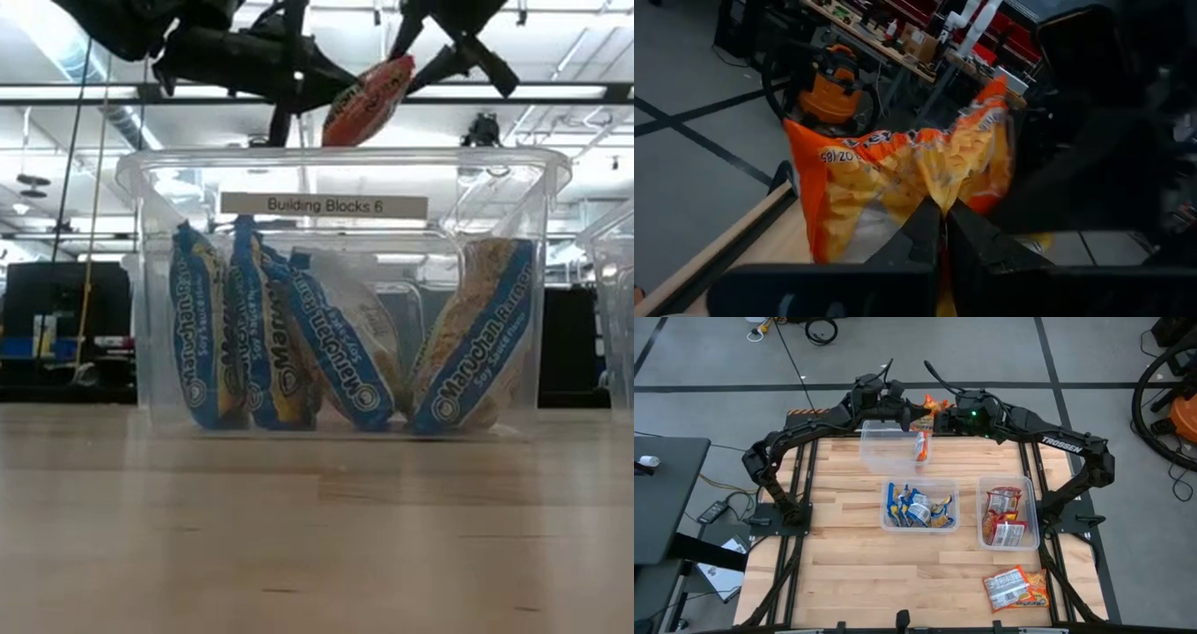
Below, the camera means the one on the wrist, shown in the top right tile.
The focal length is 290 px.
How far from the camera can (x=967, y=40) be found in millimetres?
2301

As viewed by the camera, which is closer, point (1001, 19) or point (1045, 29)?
point (1045, 29)

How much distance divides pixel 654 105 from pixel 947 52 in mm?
1975

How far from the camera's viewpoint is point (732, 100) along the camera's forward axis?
1.91 m

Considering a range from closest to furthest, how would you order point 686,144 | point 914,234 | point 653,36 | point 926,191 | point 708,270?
point 914,234, point 926,191, point 708,270, point 686,144, point 653,36

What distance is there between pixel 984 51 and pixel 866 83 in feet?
4.52

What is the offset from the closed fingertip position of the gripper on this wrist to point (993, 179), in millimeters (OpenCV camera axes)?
(23, -11, 14)

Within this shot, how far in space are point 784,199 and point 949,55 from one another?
2.16 meters

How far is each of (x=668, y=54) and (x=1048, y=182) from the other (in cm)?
263.0

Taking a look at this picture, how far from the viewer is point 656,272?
100.8cm

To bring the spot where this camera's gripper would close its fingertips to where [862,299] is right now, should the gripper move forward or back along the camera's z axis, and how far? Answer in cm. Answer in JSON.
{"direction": "back", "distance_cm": 7.4}

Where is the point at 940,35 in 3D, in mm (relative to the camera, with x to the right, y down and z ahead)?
(192, -1064, 2384)

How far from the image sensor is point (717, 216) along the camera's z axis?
50.13 inches

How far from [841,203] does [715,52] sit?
280.5 centimetres

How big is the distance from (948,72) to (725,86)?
1714 millimetres

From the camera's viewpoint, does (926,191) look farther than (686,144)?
No

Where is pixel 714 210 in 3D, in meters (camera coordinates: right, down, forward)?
(-0.928, 0.224, 1.283)

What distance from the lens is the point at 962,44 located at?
7.651 feet

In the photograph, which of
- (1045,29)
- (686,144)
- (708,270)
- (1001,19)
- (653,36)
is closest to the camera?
(1045,29)

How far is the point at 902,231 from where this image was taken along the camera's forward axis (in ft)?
0.24

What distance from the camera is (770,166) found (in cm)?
165.9

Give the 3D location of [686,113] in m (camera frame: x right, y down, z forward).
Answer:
(-1.330, -0.278, 1.620)

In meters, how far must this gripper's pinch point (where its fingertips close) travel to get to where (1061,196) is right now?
0.05

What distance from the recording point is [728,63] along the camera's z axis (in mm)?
2223

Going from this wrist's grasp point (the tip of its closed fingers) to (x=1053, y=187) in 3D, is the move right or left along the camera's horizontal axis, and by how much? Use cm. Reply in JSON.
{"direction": "right", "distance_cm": 4.5}

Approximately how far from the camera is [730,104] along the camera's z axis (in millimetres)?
1879

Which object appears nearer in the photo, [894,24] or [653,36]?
[653,36]
